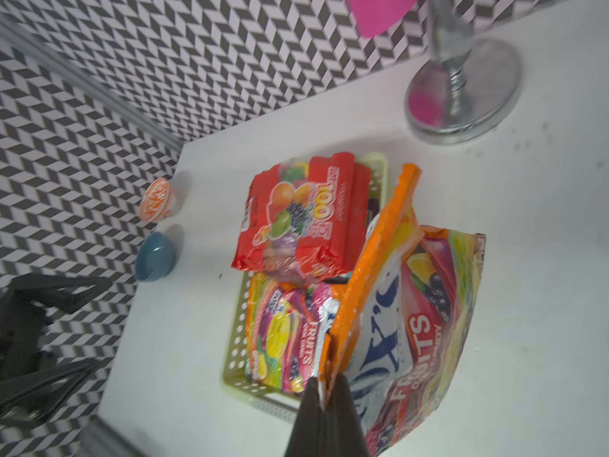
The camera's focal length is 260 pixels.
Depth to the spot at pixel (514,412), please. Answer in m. 0.236m, roughly.
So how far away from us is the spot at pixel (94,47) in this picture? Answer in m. It's 0.563m away.
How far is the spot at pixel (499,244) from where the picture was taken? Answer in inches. It's about 11.4in away.
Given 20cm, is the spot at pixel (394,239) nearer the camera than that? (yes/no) yes
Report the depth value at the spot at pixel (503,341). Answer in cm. Roughly 25.8cm from the viewpoint.
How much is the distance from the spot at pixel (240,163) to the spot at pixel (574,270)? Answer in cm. Roughly 57.8cm in a straight line.
